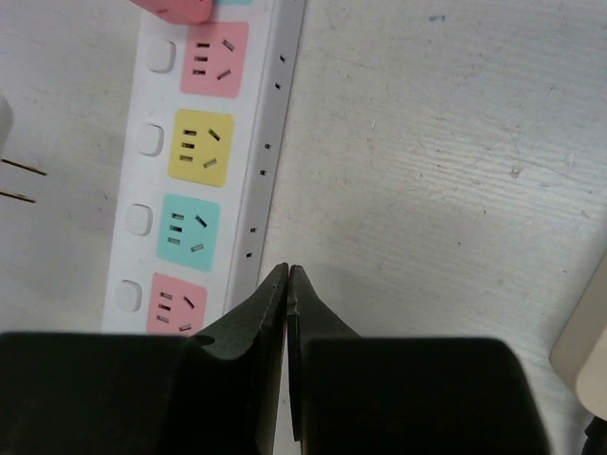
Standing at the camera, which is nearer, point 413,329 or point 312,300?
point 312,300

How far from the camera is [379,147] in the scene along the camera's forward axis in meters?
0.18

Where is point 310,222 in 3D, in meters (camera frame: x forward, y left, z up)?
(0.194, -0.004, 0.006)

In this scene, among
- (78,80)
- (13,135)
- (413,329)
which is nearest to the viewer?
(413,329)

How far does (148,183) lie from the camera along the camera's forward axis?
19.2cm

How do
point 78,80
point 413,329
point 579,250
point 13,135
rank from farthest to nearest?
point 13,135 > point 78,80 > point 413,329 > point 579,250

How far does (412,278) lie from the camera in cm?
17.7

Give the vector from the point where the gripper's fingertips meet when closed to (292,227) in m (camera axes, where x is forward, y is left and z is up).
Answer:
(0.048, 0.000, 0.020)

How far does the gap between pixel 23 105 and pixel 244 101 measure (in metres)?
0.20

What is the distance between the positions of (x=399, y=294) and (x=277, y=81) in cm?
11.8

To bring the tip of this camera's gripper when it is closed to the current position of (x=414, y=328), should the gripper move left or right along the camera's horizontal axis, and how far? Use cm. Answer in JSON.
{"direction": "right", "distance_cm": 6.0}

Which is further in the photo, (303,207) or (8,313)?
(8,313)

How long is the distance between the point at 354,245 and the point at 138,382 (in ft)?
0.53

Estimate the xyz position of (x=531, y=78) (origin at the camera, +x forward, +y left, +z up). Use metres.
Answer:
(0.155, -0.096, 0.066)

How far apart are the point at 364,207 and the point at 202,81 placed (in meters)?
0.10

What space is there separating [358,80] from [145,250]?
5.48 inches

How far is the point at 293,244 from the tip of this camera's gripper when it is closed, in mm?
49

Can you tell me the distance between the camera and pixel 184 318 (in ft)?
0.62

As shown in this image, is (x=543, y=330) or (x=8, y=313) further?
(x=8, y=313)

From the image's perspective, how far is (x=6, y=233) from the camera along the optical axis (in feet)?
0.92

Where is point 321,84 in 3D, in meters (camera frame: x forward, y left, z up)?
(0.188, -0.009, 0.075)

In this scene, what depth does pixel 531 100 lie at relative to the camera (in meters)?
0.16

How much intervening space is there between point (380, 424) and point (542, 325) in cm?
16.3

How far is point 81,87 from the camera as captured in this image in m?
0.25

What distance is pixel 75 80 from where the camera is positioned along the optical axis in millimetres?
247

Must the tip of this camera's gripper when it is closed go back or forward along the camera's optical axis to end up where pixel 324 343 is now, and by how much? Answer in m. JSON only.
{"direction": "back", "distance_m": 0.116}

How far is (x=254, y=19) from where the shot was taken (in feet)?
0.55
